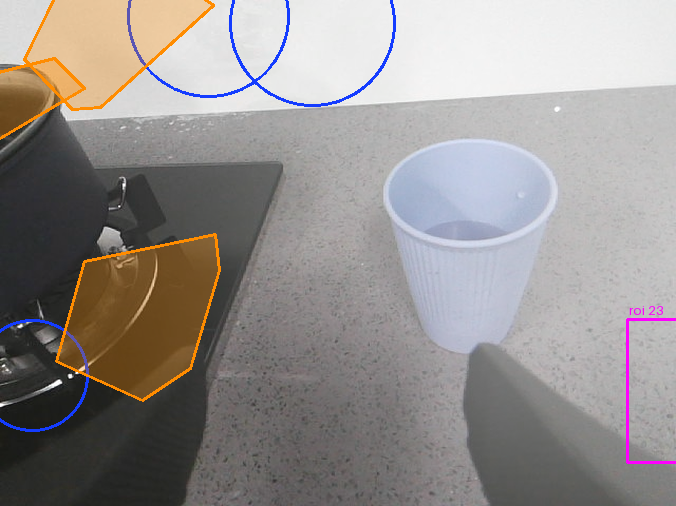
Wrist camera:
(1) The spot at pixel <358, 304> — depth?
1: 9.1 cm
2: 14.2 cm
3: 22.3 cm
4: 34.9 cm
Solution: 4
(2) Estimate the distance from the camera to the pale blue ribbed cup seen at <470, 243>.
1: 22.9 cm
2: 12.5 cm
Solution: 1
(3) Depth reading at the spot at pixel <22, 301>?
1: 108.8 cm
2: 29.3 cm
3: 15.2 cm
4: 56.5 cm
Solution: 2
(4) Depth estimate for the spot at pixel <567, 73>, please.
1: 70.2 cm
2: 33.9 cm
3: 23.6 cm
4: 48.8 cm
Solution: 4
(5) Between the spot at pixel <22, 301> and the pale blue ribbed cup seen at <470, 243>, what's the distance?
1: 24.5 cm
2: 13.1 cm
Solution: 1
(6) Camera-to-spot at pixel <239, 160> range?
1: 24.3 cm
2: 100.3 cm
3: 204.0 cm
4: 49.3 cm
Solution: 4
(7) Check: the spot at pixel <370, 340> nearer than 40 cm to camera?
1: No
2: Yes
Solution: 2
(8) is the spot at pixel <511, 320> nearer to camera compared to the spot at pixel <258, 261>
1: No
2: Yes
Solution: 2
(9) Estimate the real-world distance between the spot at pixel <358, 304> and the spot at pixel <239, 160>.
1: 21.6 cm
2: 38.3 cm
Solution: 1
